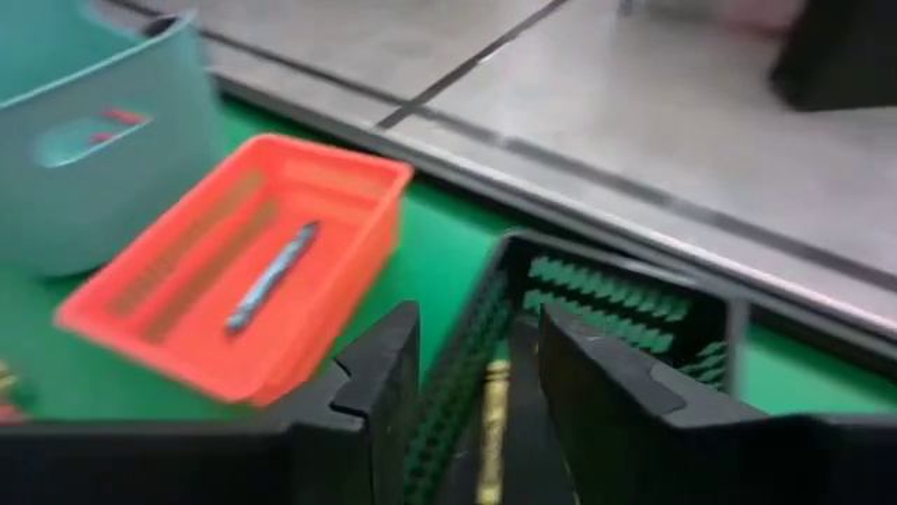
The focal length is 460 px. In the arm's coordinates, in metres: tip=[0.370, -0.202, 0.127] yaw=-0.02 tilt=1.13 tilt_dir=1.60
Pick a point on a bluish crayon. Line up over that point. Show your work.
Bluish crayon: at (274, 275)
Going straight down, the gripper lands at: (495, 490)
Gap right in the picture: about -0.127 m
Gap up in the picture: about 0.120 m
Picture right, in the arm's axes = (cos(yaw), sin(yaw)) = (cos(-0.02), sin(-0.02)) = (1.000, -0.020)
Picture up, in the arm's axes = (-sin(yaw), cos(yaw)) = (0.020, 1.000)
Move = gap right * picture right + gap up * picture up = -0.127 * (1.000, -0.020) + 0.120 * (0.020, 1.000) = (-0.125, 0.123) m
Goal = tip + move = (0.370, -0.202) + (-0.125, 0.123) = (0.245, -0.079) m
Distance to move = sqrt((-0.125)^2 + 0.123^2) = 0.175 m
Already lined up (within 0.02 m)? 0.175 >= 0.02, so no
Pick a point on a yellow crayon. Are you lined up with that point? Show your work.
Yellow crayon: at (489, 420)
Going straight down, the gripper lands at: (495, 490)
Gap right in the picture: about -0.001 m
Gap up in the picture: about 0.029 m
Picture right, in the arm's axes = (cos(yaw), sin(yaw)) = (cos(-0.02), sin(-0.02)) = (1.000, -0.020)
Picture up, in the arm's axes = (-sin(yaw), cos(yaw)) = (0.020, 1.000)
Move = gap right * picture right + gap up * picture up = -0.001 * (1.000, -0.020) + 0.029 * (0.020, 1.000) = (0.000, 0.029) m
Goal = tip + move = (0.370, -0.202) + (0.000, 0.029) = (0.370, -0.173) m
Distance to move = sqrt(0.000^2 + 0.029^2) = 0.029 m
Lined up (within 0.02 m)? 0.029 >= 0.02, so no
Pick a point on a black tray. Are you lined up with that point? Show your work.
Black tray: at (615, 303)
Going straight down, the gripper lands at: (495, 490)
Gap right in the picture: about 0.066 m
Gap up in the picture: about 0.078 m
Picture right, in the arm's axes = (cos(yaw), sin(yaw)) = (cos(-0.02), sin(-0.02)) = (1.000, -0.020)
Picture up, in the arm's axes = (-sin(yaw), cos(yaw)) = (0.020, 1.000)
Move = gap right * picture right + gap up * picture up = 0.066 * (1.000, -0.020) + 0.078 * (0.020, 1.000) = (0.068, 0.077) m
Goal = tip + move = (0.370, -0.202) + (0.068, 0.077) = (0.438, -0.125) m
Distance to move = sqrt(0.068^2 + 0.077^2) = 0.103 m
Lined up (within 0.02 m)? 0.103 >= 0.02, so no
